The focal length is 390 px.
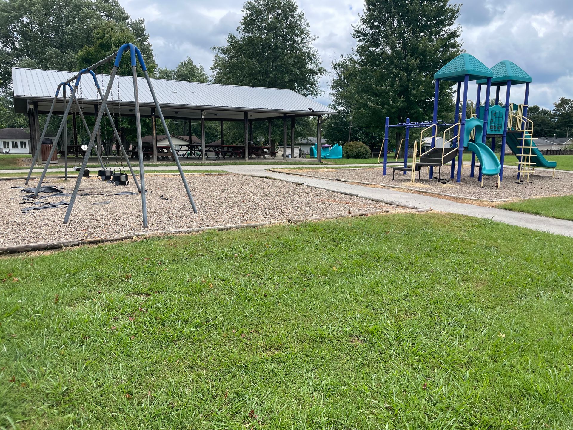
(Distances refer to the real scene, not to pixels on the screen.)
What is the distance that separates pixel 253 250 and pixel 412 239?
1987 mm

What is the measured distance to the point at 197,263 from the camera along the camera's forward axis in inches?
152

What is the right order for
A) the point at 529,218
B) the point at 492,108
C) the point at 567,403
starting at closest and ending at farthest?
the point at 567,403 < the point at 529,218 < the point at 492,108

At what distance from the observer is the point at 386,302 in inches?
125

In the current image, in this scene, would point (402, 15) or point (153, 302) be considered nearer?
point (153, 302)

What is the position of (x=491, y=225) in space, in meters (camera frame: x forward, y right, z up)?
(5.58, 2.90, -0.15)

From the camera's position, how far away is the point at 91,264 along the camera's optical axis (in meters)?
3.70

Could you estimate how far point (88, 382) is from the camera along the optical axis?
84.1 inches

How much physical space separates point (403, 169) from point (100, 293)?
1144cm

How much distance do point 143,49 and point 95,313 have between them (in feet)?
137

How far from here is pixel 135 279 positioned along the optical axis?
135 inches

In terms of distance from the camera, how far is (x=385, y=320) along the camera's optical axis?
9.41ft

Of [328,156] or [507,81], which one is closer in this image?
[507,81]

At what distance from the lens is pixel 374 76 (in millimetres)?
28297

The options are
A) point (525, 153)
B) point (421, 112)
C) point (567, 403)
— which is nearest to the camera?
point (567, 403)

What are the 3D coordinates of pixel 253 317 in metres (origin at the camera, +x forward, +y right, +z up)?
(2.88, -0.24, -0.75)

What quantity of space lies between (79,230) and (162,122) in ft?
6.40

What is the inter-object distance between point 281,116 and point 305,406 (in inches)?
973

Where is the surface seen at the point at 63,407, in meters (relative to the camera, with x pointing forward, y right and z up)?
(1.95, -1.10, -0.95)

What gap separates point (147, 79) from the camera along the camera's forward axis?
19.6 feet

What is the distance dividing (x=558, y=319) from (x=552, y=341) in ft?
1.26

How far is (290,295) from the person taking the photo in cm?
325
